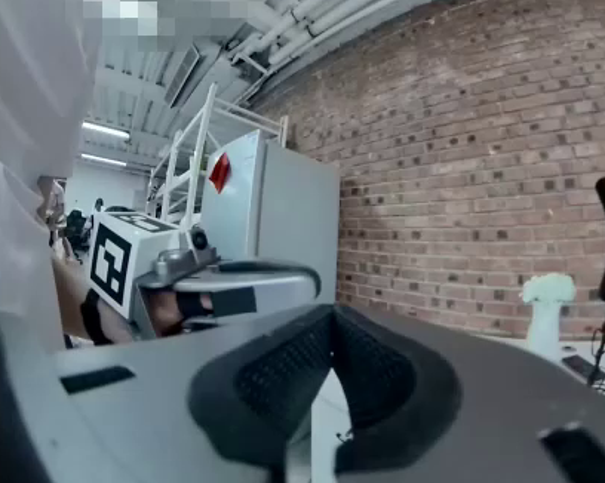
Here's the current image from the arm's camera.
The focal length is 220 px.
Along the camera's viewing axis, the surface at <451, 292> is 32.9 inches out.
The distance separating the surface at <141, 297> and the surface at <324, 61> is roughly 76.0 inches.
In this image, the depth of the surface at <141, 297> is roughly 5.7 inches.
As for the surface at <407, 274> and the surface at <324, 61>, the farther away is the surface at <324, 61>.
